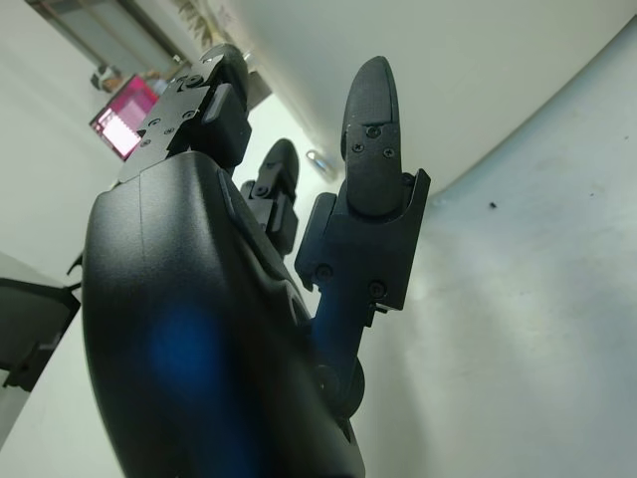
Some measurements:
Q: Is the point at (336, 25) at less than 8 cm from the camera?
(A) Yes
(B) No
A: (B)
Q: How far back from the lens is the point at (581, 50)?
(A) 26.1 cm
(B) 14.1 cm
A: (B)
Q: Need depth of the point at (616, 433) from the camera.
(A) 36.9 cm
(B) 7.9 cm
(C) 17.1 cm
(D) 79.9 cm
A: (B)
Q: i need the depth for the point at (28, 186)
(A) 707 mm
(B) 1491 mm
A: (B)
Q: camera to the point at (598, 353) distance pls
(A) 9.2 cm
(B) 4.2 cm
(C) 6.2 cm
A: (A)
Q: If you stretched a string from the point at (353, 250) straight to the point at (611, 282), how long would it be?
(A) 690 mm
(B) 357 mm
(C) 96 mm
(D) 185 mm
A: (C)
